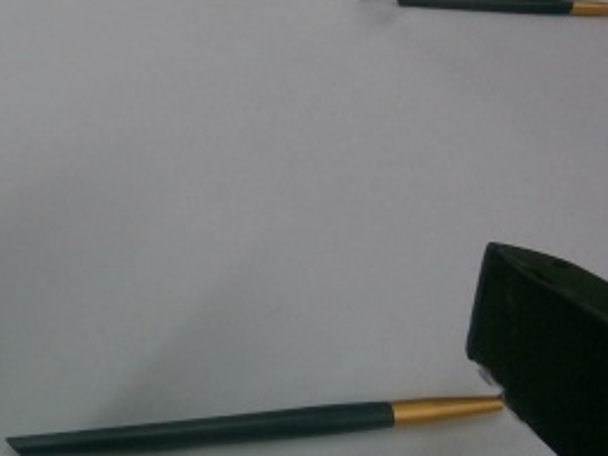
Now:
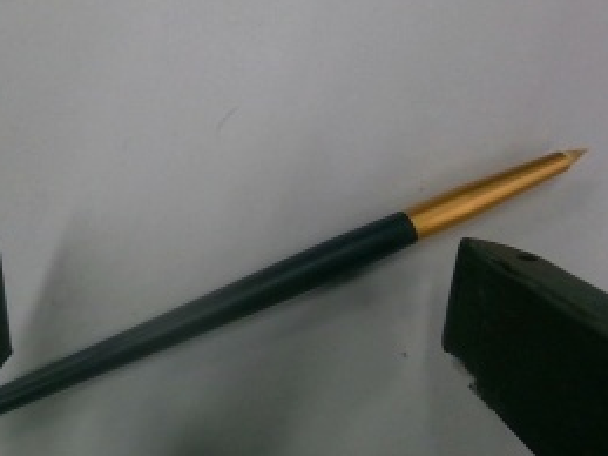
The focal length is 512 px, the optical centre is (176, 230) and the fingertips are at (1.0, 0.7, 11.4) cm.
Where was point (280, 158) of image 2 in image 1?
[307, 342]
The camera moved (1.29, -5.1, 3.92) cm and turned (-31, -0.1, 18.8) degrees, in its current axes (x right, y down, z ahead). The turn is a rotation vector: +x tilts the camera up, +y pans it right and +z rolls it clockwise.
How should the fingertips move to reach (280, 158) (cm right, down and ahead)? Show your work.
Match in image 1: (307, 342)
Lens distortion: small
Corrected for the turn = (307, 342) rotated by (31, 0.1, -18.8) degrees = (298, 9)
Shift in y = 9 − 158 = -149 px
Pixels from centre = 9 − 230 = -221 px
Depth = (focal length × move down − pixels from centre × move ahead) / shift = (512 × (-5.1) − (-221) × 3.92) / (-149) = (-2611.2 − (-866.32)) / (-149) = -1744.88 / (-149) = 11.7 cm
Right of the camera = (x − centre x) × depth / focal length = (280 − 176) × 11.7 / 512 = 2.4 cm
Down from the camera = (y − centre y) × depth / focal length = (158 − 230) × 11.7 / 512 = -1.6 cm
From the fingertips = (right, down, depth) − fingertips = (2.4, -1.6, 11.7) − (1.0, 0.7, 11.4) = (1.4, -2.3, 0.3) cm
Between the fingers? no
